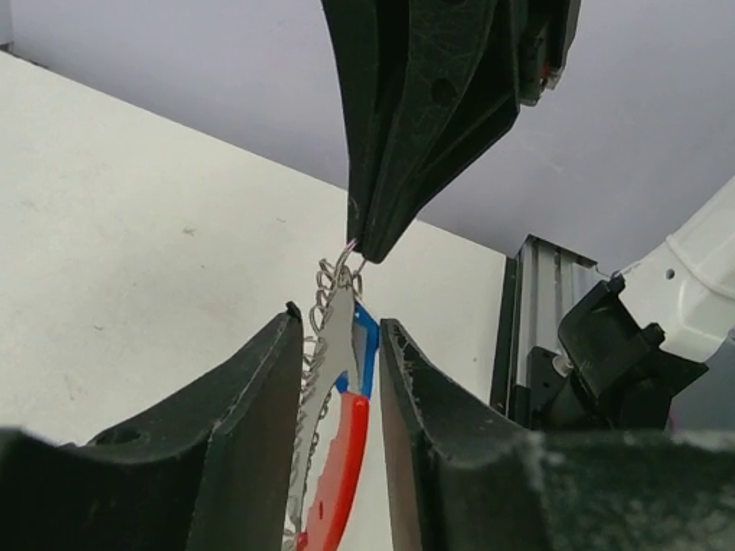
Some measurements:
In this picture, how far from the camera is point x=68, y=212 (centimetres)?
51.4 cm.

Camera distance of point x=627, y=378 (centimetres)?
37.4 cm.

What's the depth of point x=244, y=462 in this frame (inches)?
3.2 in.

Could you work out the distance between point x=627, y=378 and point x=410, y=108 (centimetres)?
28.4 cm.

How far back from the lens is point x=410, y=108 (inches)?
6.7 in.

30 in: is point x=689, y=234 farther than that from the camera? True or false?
False.

